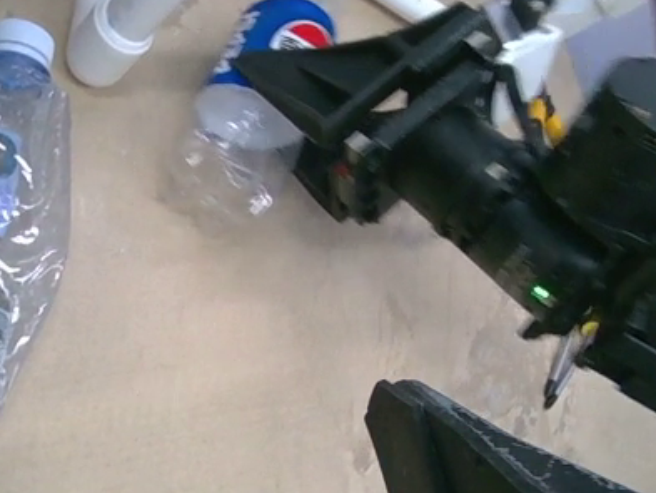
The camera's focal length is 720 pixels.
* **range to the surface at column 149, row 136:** 0.40 m
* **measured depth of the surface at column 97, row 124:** 0.38 m
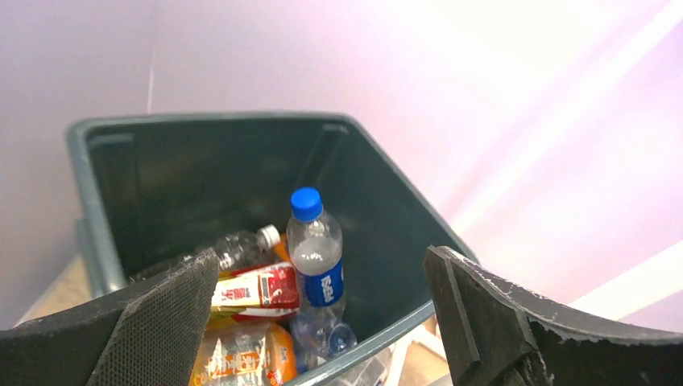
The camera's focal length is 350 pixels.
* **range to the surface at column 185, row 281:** 0.11 m
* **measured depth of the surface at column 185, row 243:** 0.47 m
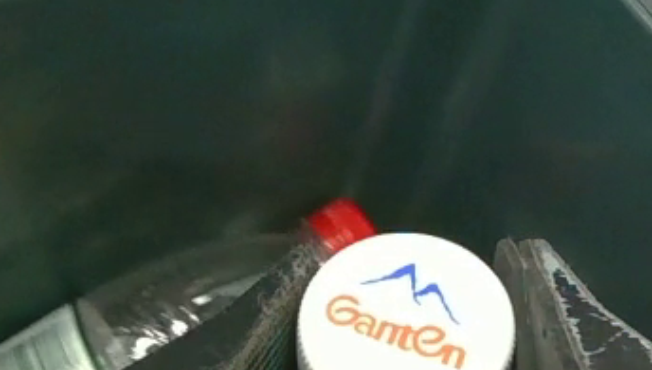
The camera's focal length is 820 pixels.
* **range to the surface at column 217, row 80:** 0.25 m
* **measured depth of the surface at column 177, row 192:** 0.29 m
